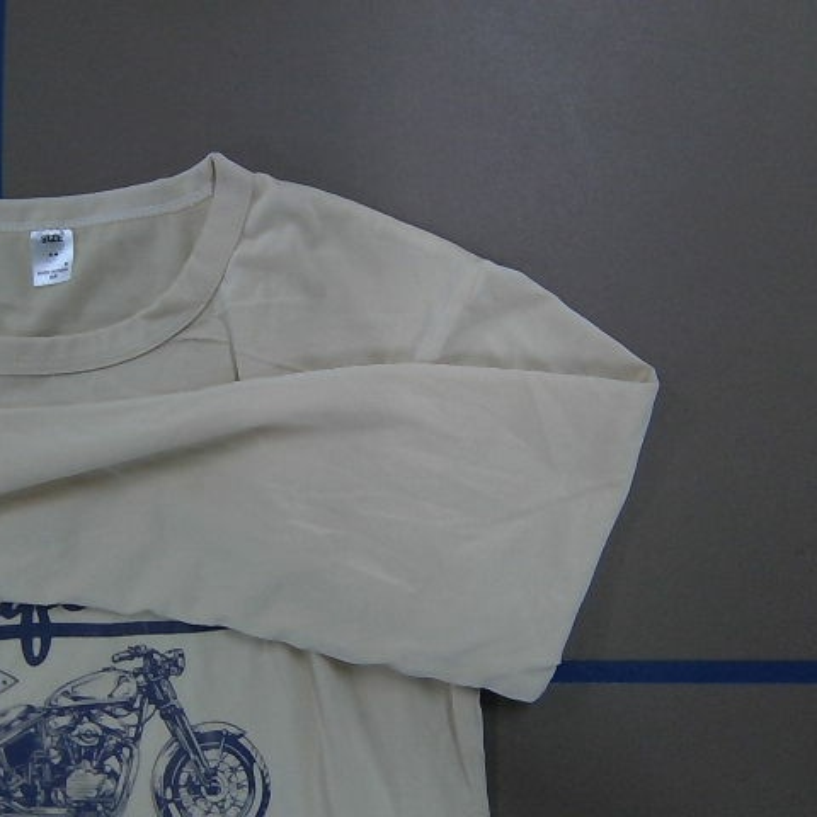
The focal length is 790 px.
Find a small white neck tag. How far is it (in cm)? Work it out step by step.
Pixel: (50, 245)
Edge pixels: (51, 230), (51, 283)
Size in pixels = 283 − 230 = 53 px
True size ≈ 2.5 cm
Depth = focal length × true size ÷ size in pixels = 790 × 2.5 ÷ 53 = 37.3 cm
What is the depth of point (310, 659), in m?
0.35
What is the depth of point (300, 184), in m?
0.36
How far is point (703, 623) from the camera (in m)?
0.34
